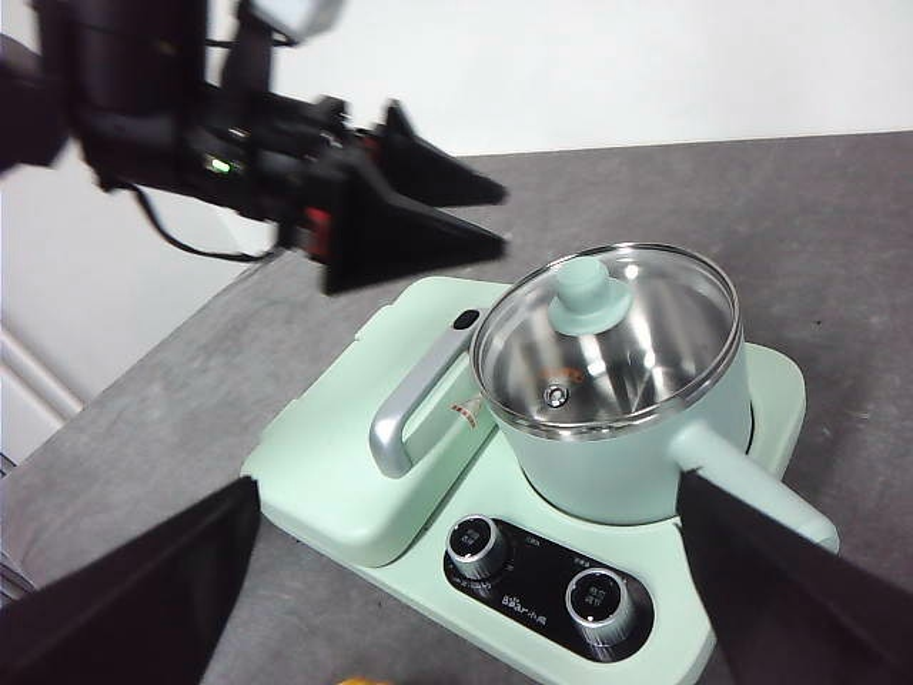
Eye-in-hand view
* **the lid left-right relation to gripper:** right
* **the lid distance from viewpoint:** 37.2 cm
